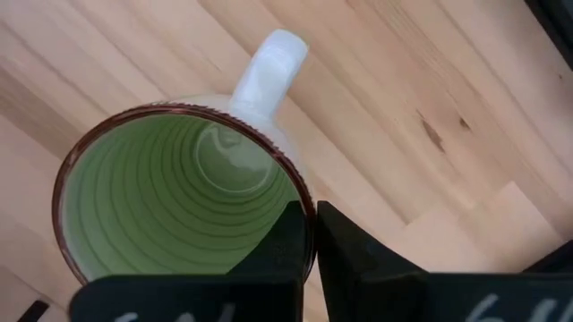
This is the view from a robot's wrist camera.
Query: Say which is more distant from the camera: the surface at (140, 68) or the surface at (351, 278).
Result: the surface at (140, 68)
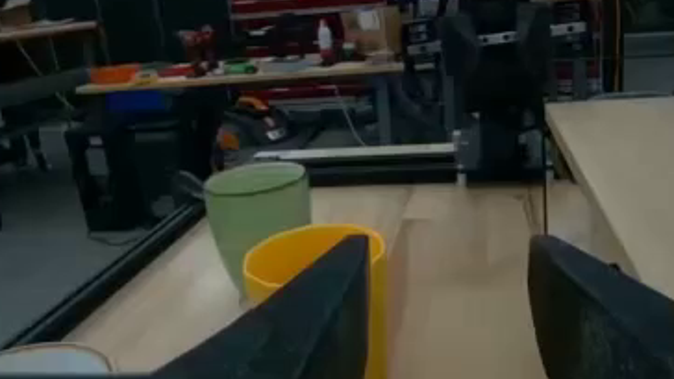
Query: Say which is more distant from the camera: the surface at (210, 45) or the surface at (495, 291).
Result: the surface at (210, 45)
